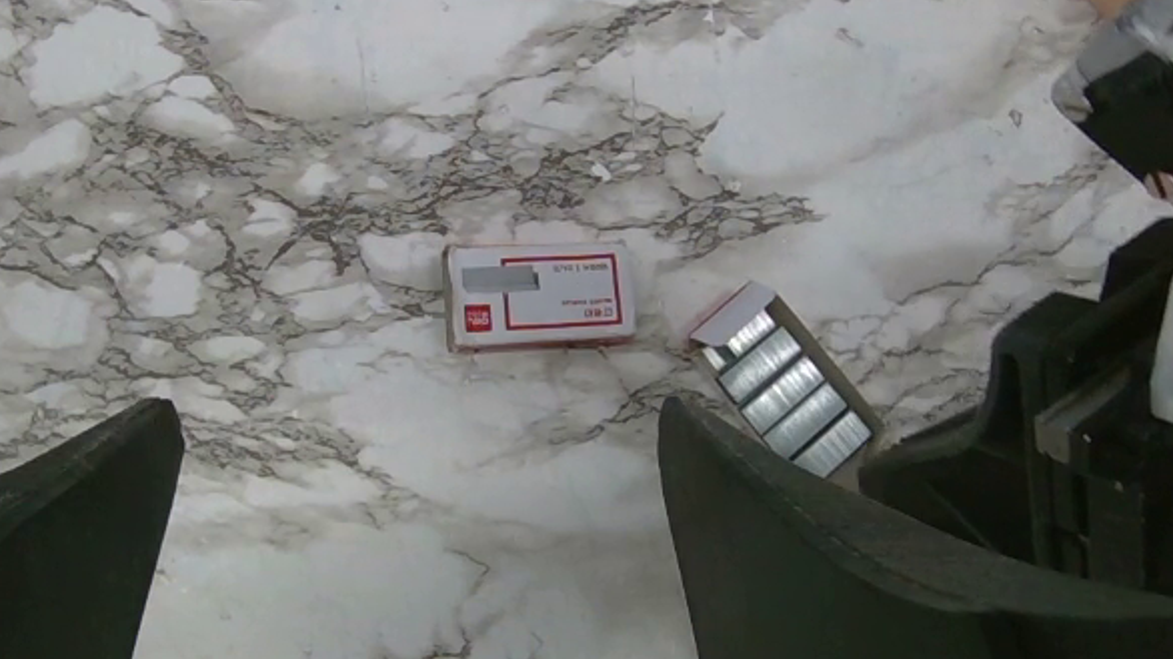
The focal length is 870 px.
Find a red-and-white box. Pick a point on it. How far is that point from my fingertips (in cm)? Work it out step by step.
Where the fingertips would meet: at (415, 418), depth ≈ 14.9 cm
Red-and-white box: at (535, 297), depth ≈ 31.7 cm
Ahead = object depth − fingertip depth = 31.7 − 14.9 = 16.8 cm
Right of the fingertips ≈ 3.5 cm
Down from the fingertips ≈ -2.3 cm
Straight-line distance = √(ahead² + right² + down²) = √(16.8² + 3.5² + (-2.3)²) = 17.3 cm
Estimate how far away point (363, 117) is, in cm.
34.1
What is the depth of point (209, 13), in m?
0.34
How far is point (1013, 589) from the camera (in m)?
0.07
